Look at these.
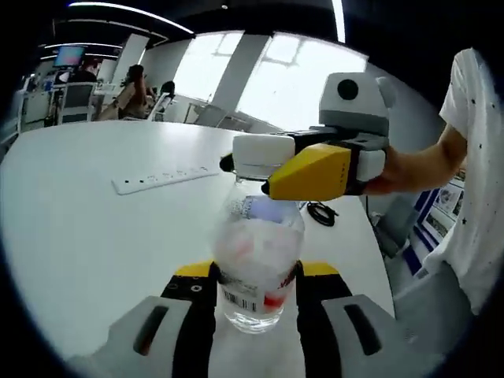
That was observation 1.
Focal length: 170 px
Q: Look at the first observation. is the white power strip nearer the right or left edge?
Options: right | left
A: left
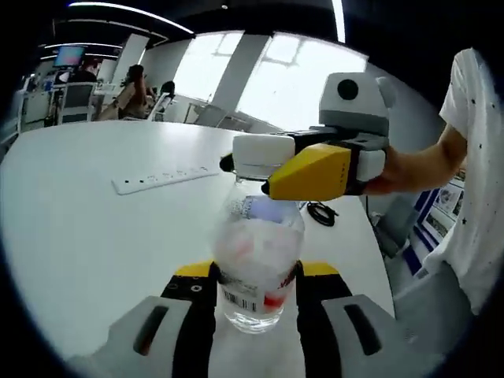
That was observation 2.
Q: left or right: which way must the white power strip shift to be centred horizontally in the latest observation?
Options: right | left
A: right
